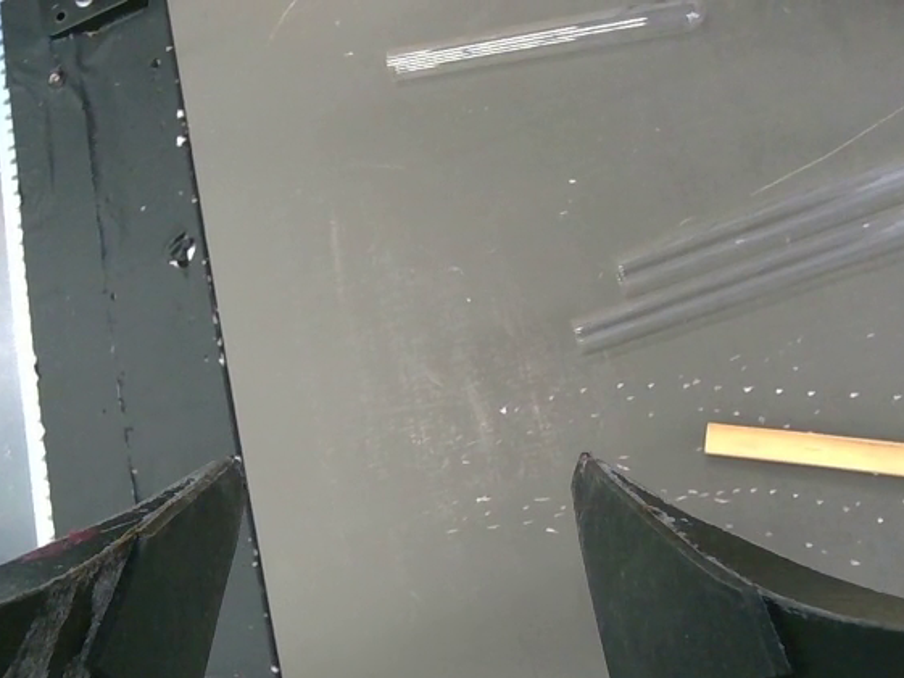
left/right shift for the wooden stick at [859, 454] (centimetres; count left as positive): -17
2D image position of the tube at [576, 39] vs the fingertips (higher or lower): higher
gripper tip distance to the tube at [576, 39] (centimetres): 26
